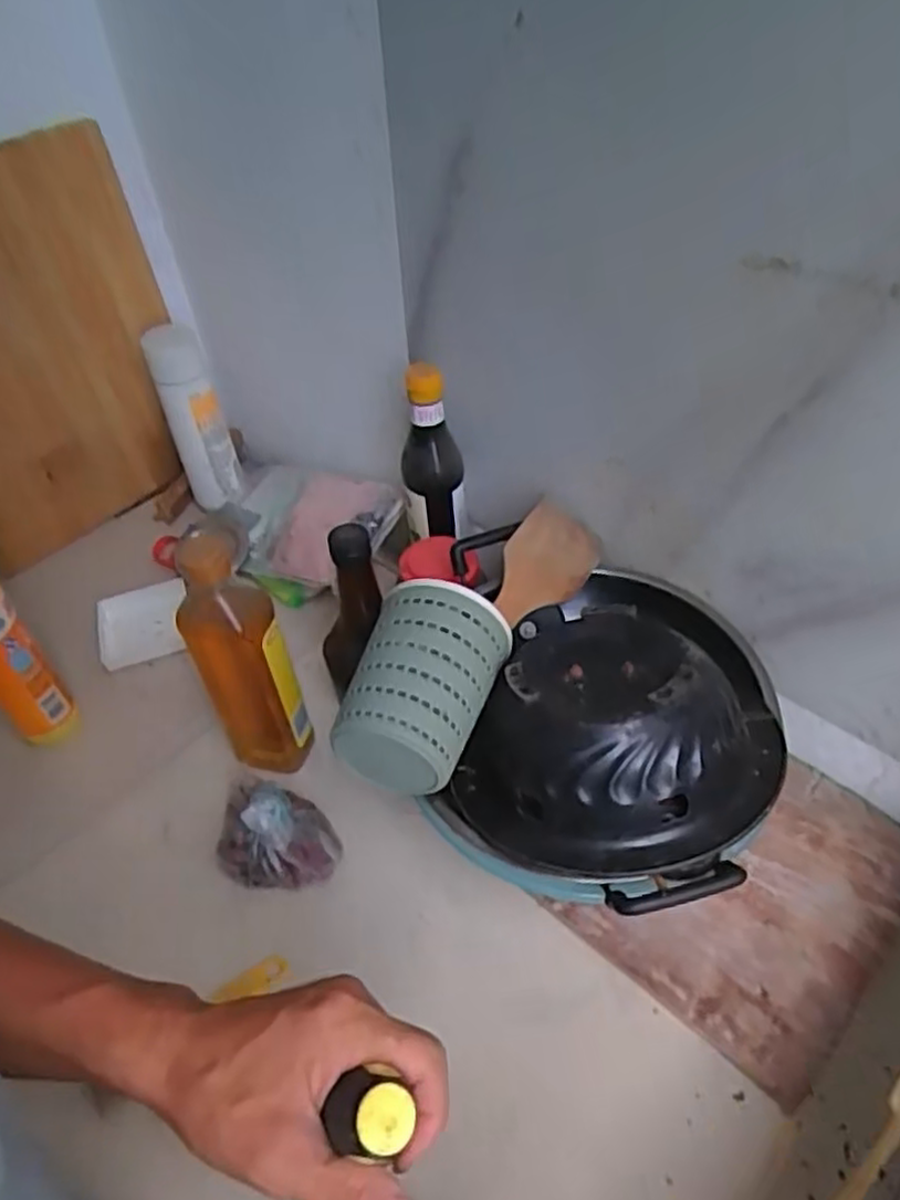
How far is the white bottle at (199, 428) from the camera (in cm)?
86.2
